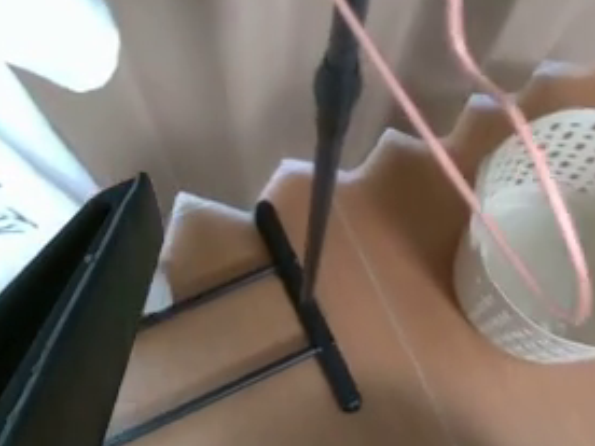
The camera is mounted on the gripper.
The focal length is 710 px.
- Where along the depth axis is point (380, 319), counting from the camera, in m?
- 1.24 m
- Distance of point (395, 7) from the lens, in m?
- 0.85 m
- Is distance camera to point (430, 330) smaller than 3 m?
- yes
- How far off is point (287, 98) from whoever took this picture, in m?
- 1.04 m
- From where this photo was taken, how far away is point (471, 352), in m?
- 1.22 m
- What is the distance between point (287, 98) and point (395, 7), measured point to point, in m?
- 0.24 m
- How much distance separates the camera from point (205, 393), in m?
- 1.19 m
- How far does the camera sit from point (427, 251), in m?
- 1.28 m
